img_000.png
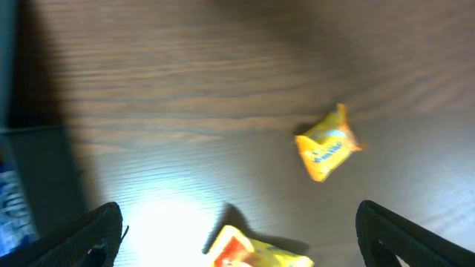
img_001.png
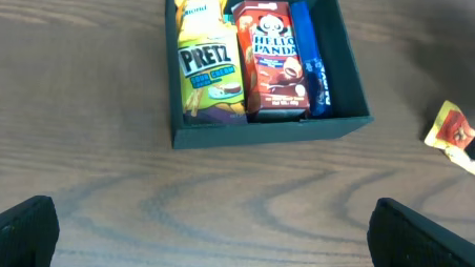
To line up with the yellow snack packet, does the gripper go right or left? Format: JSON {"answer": "right"}
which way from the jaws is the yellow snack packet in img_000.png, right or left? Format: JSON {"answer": "right"}
